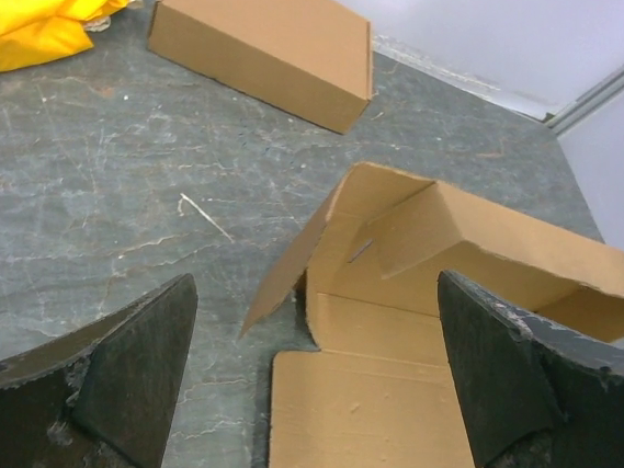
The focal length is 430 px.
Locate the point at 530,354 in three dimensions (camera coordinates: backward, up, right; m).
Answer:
(-0.084, -0.024, 0.043)

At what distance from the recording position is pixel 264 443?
0.341 meters

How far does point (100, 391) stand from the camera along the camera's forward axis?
0.086 metres

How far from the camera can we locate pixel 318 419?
1.202 feet

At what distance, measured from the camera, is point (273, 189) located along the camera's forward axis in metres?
0.468

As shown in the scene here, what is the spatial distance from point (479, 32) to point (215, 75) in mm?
477

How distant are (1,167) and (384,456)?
0.407 meters

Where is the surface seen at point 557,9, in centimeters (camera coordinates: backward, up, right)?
(-68.7, 37.1, 40.5)

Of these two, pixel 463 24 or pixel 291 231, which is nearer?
pixel 291 231

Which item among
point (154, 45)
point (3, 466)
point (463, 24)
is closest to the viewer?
point (3, 466)

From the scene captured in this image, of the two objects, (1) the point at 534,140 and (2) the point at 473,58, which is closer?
(2) the point at 473,58

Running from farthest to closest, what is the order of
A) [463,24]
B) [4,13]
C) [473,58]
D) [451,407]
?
[473,58] > [463,24] > [451,407] > [4,13]

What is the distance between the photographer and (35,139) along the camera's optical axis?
371 millimetres

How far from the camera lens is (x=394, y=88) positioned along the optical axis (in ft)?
2.239

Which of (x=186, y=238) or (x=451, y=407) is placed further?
(x=451, y=407)

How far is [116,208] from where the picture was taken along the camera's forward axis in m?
0.376

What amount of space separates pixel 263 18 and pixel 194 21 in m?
0.090

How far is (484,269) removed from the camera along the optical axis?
399 millimetres

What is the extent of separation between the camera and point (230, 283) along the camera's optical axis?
0.393m

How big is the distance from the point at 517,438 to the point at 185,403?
28.9 cm

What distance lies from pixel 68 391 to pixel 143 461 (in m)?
0.042

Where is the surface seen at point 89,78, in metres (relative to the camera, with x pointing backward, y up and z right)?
(-0.426, 0.156, -0.223)

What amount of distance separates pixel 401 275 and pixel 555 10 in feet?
1.931
